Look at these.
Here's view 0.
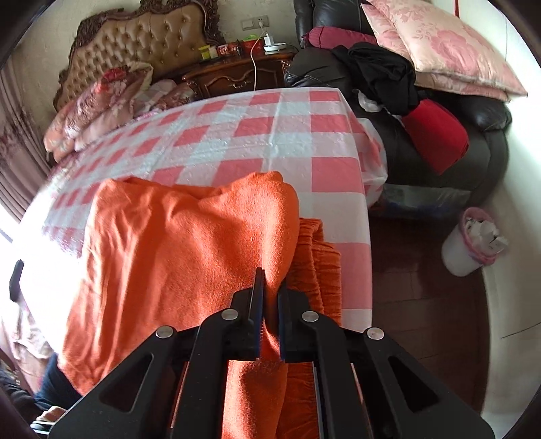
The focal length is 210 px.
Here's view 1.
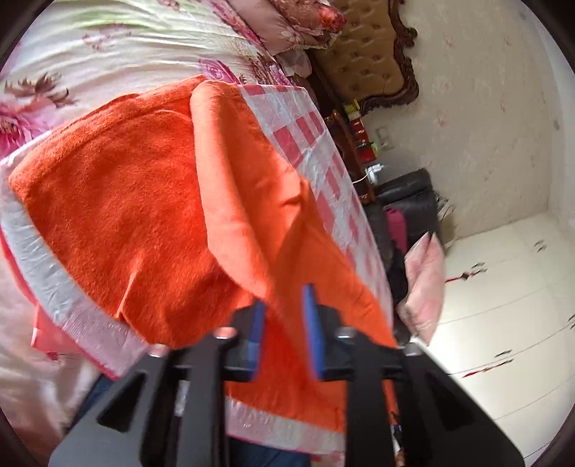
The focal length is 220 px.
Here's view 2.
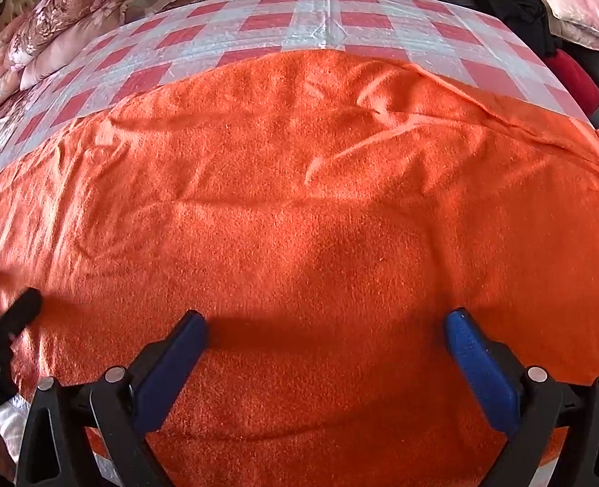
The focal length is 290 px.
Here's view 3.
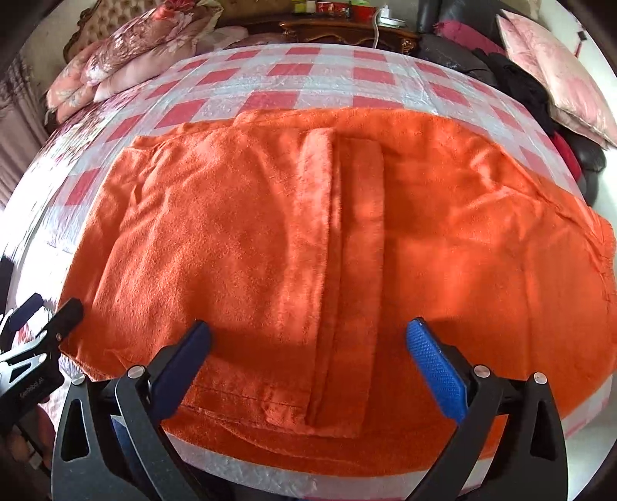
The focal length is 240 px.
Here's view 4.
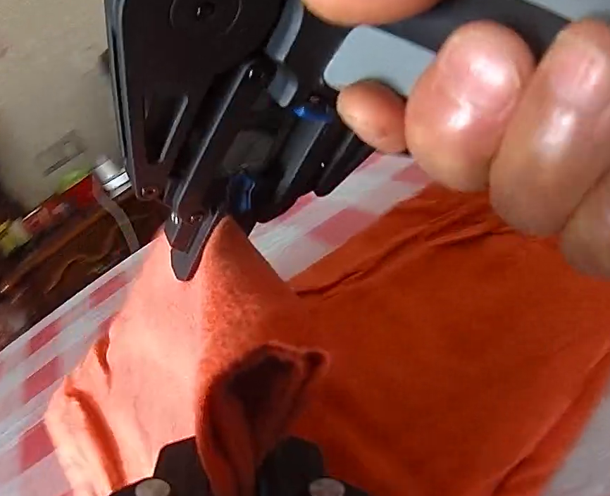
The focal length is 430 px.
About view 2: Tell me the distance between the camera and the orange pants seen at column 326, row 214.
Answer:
That's 4.8 inches.
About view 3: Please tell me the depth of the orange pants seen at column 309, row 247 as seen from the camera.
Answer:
It's 4.9 inches away.
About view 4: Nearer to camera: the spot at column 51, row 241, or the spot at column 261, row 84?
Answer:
Should be the spot at column 261, row 84.
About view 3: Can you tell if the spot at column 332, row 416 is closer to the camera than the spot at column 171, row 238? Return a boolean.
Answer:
true
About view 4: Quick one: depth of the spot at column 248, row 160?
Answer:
Depth: 6.3 inches.
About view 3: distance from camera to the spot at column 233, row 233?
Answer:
That's 5.0 inches.
